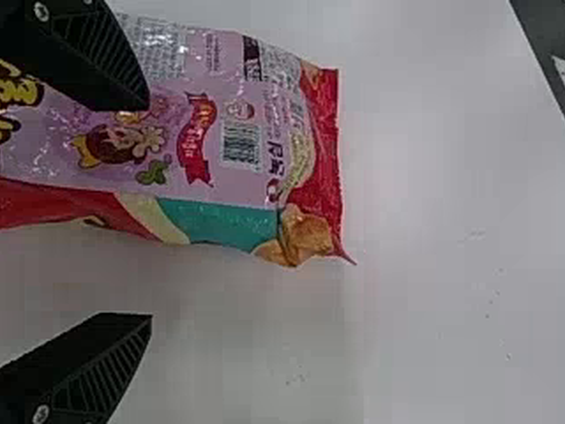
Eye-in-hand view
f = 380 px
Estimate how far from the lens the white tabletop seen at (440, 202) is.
about 12.5 inches
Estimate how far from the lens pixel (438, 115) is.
about 14.5 inches
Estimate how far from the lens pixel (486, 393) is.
about 9.9 inches
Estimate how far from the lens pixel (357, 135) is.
about 12.5 inches
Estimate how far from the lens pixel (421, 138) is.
about 13.6 inches
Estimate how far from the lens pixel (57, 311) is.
about 7.4 inches
